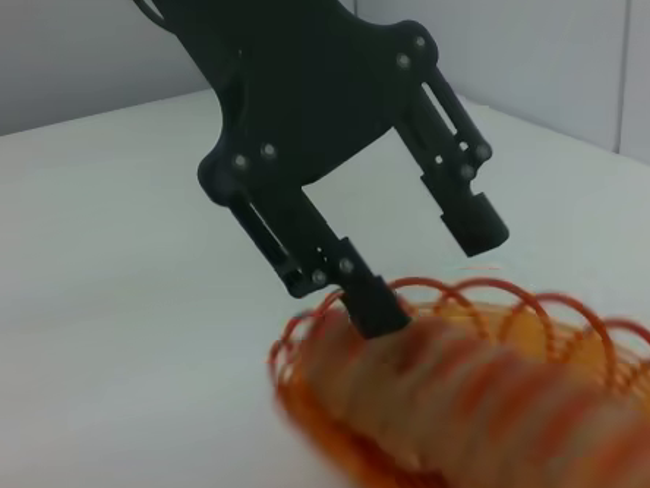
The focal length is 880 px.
Find the distance between the surface at (104,352) and the surface at (630,292). In cm, please.
29.0cm.

which is deeper the surface at (630,292) or the surface at (152,159)
The surface at (152,159).

I need to know which of the surface at (104,352) and the surface at (106,214) is farther from the camera.
The surface at (106,214).

Determine whether the surface at (16,403) or the surface at (322,63) is closer to the camera.
The surface at (322,63).

Can you measure the surface at (602,150) to the surface at (322,63)? In cm, please.
48.2cm.

What distance separates the surface at (602,150) from the camera? In cm, please.
68.2cm.

How far is the surface at (152,159) from the surface at (16,403)? In cm, please.
36.4cm.

